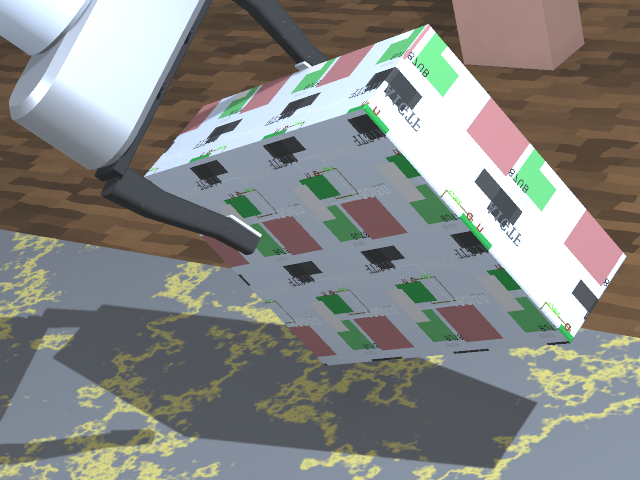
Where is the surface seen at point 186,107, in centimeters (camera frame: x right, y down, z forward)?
(-26.1, -25.9, 335.8)

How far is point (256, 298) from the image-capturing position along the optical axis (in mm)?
1178

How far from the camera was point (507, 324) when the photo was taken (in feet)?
2.87

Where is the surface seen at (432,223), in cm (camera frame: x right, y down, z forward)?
(5.5, -0.8, 84.3)

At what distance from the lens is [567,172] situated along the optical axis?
2753 mm

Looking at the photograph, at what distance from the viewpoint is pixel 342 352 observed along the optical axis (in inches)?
39.91

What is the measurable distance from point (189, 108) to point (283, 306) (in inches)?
93.22

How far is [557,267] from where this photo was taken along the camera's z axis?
2.799 feet

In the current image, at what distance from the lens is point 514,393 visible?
39.64 inches

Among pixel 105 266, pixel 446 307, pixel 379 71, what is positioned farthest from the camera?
pixel 105 266

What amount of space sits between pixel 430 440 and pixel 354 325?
7.9 centimetres

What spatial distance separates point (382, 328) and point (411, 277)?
0.07 m

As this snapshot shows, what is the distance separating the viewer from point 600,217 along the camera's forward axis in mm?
2597

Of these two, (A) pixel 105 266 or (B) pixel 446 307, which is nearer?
(B) pixel 446 307

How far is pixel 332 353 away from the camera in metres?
1.02

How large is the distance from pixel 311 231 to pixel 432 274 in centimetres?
7.8

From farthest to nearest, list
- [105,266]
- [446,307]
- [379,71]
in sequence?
[105,266] → [446,307] → [379,71]

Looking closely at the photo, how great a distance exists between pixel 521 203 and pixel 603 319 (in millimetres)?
1526

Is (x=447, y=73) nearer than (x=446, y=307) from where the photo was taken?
Yes

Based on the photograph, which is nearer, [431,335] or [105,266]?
[431,335]

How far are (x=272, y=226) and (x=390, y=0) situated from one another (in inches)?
108.49

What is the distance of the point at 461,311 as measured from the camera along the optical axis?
893 millimetres

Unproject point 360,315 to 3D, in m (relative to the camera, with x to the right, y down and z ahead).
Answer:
(0.023, 0.042, 0.964)
